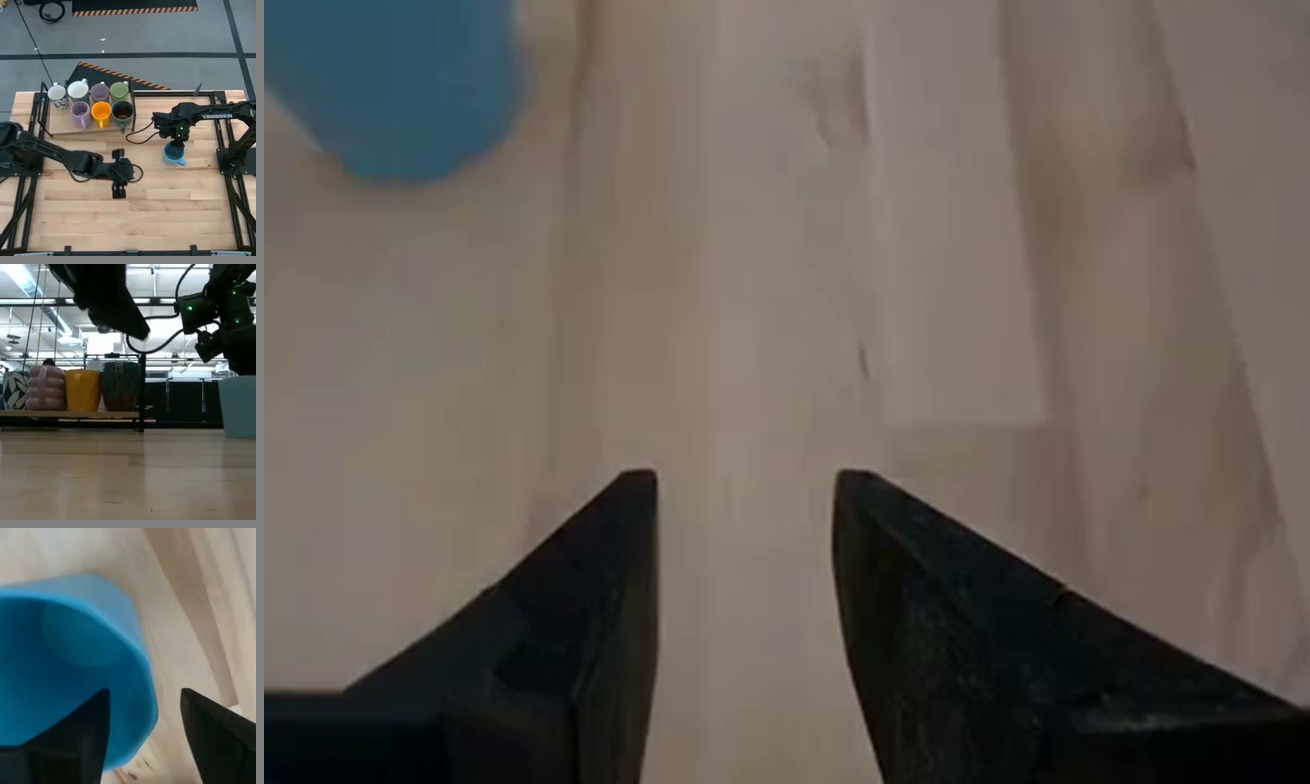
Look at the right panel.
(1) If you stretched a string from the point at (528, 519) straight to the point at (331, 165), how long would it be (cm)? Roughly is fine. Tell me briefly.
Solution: The straight-line distance between the point at (528, 519) and the point at (331, 165) is 14 cm.
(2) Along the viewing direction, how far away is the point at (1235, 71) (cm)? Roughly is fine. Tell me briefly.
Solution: From the lens, the point at (1235, 71) is about 30 cm away.
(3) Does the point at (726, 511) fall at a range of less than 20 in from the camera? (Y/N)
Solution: Y.
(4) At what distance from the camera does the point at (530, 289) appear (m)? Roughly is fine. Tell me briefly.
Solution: In this image, the depth of the point at (530, 289) is roughly 0.27 m.
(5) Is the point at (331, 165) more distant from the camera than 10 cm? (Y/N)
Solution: Y.
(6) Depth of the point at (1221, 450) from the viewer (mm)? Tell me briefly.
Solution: From the viewpoint of this photo, the point at (1221, 450) is 256 mm away.
